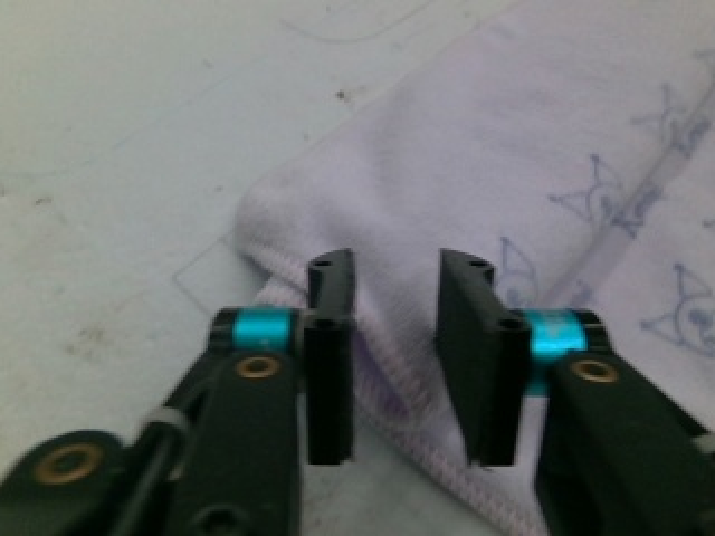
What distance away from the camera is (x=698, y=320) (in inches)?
6.14

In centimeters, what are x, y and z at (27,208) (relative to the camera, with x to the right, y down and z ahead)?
(-10.7, -1.9, 15.4)

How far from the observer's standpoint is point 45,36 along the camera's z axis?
0.644ft

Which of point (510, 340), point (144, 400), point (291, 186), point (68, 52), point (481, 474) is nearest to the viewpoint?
point (510, 340)

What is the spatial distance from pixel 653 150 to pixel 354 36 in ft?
0.422

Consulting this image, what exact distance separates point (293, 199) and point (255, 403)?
0.303ft

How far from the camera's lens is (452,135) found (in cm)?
17.1

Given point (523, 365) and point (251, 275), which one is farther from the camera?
point (251, 275)

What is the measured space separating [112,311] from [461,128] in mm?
129

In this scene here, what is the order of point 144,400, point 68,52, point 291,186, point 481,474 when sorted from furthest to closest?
point 68,52
point 291,186
point 144,400
point 481,474

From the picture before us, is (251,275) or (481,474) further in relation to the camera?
(251,275)

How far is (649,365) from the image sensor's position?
0.453 ft

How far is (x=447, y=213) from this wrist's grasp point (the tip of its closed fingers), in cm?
4.3

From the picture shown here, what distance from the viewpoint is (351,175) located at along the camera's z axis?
15.6 centimetres

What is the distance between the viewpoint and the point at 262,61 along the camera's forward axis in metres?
0.200

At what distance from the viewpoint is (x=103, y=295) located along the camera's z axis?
14.1 cm

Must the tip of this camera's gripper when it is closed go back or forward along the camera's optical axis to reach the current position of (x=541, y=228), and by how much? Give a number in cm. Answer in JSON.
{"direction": "forward", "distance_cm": 3.1}

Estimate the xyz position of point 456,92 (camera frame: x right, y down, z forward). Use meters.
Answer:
(0.037, -0.066, 0.183)

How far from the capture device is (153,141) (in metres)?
0.173

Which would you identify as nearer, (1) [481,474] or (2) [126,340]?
(1) [481,474]

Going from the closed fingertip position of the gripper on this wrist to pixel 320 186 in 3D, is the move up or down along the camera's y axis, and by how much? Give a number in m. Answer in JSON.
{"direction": "up", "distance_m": 0.033}

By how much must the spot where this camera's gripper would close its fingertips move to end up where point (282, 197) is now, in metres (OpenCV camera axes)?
(-0.030, -0.029, 0.034)

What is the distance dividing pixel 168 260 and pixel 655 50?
0.666 ft

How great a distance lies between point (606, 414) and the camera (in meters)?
0.062

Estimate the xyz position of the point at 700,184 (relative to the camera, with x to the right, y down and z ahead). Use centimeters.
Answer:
(12.9, -3.2, 18.4)

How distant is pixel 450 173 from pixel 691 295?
8.9 cm

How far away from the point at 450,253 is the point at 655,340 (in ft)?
0.283
